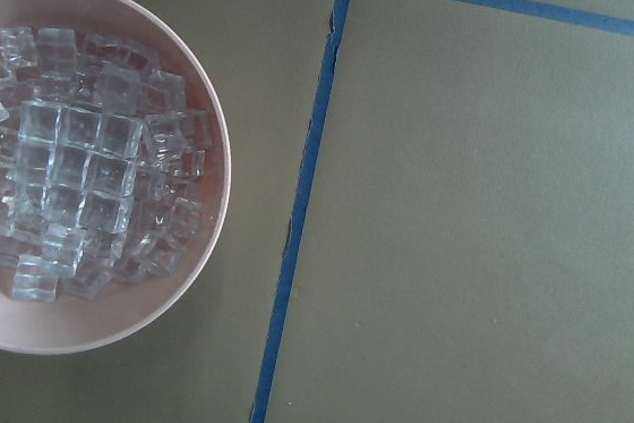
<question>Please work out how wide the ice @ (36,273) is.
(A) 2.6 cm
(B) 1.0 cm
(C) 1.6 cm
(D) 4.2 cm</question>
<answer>A</answer>
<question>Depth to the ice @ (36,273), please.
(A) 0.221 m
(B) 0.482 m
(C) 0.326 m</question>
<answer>C</answer>
